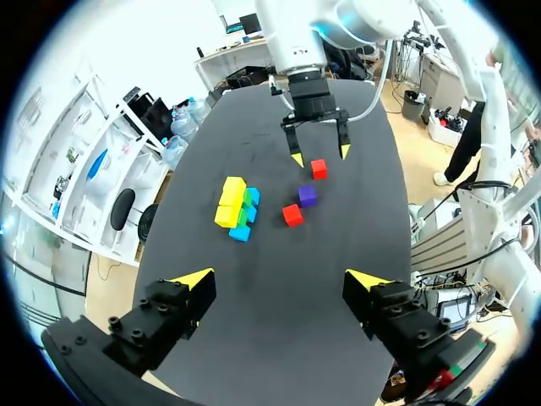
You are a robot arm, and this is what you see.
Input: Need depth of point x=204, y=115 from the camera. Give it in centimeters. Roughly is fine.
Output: Maybe 168 cm.
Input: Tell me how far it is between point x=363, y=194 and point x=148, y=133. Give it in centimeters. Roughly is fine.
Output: approx 176 cm
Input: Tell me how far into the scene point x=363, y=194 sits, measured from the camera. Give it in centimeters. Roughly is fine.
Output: 35 cm.
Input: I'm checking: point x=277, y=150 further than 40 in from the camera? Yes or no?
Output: no
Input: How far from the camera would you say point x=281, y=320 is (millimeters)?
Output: 280 mm or so.
